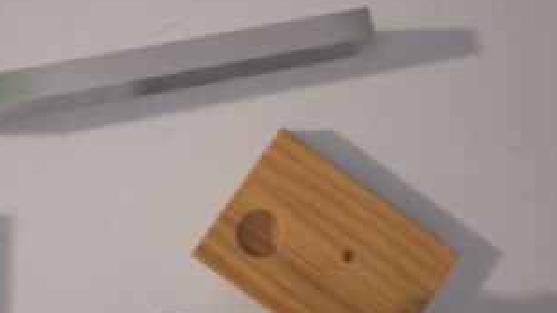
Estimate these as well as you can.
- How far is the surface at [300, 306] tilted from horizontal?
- ~0 degrees
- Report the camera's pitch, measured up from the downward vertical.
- ~11 degrees
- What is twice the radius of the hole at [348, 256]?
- ~0.2 inches
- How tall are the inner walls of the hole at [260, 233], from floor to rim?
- ~0.2 inches
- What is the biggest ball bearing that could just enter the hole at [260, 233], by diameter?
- ~0.6 inches
